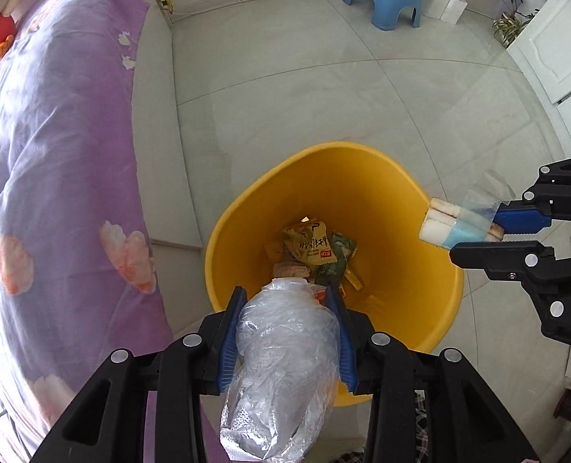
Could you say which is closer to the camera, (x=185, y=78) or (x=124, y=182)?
(x=124, y=182)

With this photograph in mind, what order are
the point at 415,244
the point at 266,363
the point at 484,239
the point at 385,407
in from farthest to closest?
the point at 415,244 > the point at 484,239 > the point at 266,363 > the point at 385,407

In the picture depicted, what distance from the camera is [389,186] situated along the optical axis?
23.4 centimetres

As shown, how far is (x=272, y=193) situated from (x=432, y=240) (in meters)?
0.154

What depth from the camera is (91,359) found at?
11.9 cm

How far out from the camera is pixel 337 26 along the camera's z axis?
2.185 ft

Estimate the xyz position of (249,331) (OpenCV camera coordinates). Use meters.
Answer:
(-0.013, 0.036, 0.083)

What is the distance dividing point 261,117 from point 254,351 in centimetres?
64.7

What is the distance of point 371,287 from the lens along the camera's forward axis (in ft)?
1.254

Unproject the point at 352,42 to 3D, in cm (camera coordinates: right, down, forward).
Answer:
(23.0, -65.6, 65.3)

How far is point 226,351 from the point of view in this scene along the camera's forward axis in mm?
75

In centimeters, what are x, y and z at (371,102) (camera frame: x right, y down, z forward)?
(24.9, -37.5, 62.0)

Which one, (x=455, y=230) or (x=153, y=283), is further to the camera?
(x=153, y=283)

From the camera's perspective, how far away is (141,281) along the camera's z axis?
0.610 ft

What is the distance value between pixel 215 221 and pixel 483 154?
2.804 ft

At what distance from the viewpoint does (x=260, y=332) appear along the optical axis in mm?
80

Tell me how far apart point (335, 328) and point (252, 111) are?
0.659 meters

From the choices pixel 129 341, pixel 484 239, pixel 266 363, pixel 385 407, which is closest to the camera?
pixel 385 407

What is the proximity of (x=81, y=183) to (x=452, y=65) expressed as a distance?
1.133 metres

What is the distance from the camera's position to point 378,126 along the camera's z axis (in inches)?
24.03

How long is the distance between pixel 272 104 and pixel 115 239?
0.586m

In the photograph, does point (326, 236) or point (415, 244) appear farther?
point (326, 236)

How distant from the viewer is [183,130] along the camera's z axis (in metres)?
0.619
